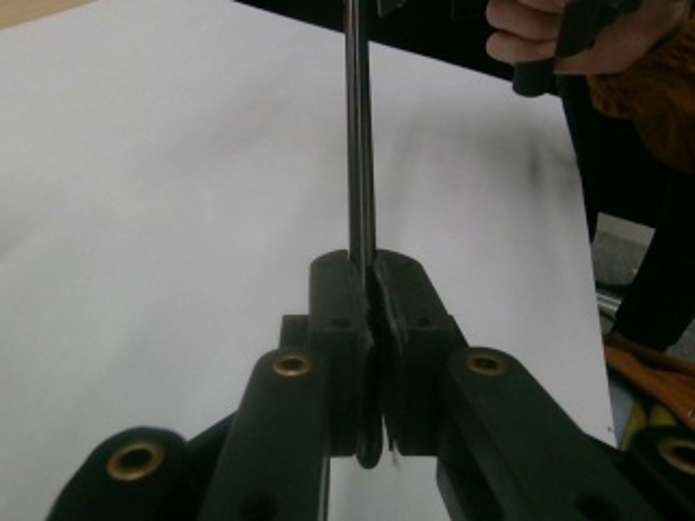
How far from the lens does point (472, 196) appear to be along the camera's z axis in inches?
13.64

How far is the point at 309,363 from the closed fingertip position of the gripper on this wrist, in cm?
4.5

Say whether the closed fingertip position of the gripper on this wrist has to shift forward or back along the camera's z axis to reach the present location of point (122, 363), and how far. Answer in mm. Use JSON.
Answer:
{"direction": "forward", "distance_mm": 76}

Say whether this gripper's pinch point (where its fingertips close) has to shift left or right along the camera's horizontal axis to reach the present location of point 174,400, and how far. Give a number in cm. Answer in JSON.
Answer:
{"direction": "left", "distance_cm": 7.1}

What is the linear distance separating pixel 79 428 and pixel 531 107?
0.491 m

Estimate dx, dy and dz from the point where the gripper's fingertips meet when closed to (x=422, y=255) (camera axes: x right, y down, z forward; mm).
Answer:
(42, -11, 172)

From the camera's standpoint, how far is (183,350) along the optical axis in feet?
0.659

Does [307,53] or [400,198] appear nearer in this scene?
[400,198]

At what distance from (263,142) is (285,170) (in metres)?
0.037

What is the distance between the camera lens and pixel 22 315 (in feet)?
0.638

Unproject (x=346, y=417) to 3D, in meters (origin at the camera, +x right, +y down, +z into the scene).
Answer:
(0.000, 0.026, 0.077)

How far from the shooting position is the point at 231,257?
0.816ft

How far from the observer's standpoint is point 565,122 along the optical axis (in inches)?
19.48

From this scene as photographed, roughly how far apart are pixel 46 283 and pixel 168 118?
17.0 cm

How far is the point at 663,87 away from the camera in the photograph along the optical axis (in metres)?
0.341

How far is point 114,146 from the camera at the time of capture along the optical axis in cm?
29.7

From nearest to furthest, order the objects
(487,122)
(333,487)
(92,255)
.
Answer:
(333,487) → (92,255) → (487,122)

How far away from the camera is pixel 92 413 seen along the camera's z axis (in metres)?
0.172

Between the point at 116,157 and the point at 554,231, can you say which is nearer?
the point at 116,157

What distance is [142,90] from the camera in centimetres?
35.6

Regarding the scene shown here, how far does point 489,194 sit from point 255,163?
17.2 cm

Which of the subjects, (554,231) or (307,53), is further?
(307,53)

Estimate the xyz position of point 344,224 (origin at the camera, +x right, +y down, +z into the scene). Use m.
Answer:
(-0.002, -0.022, 0.290)

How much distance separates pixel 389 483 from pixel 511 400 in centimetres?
13.4

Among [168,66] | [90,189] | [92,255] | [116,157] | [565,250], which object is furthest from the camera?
[168,66]

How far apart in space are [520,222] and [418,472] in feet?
0.680

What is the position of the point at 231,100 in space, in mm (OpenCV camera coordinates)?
(-94, -129, 373)
